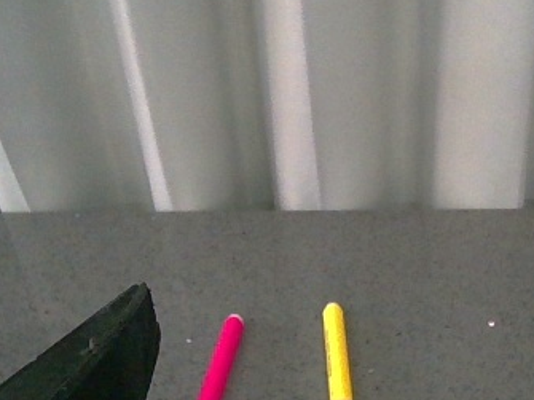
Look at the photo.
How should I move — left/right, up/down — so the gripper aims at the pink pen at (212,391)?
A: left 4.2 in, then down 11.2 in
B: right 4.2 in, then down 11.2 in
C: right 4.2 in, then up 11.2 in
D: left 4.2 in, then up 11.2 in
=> A
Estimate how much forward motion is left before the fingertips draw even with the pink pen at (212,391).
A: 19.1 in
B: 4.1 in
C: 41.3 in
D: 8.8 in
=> D
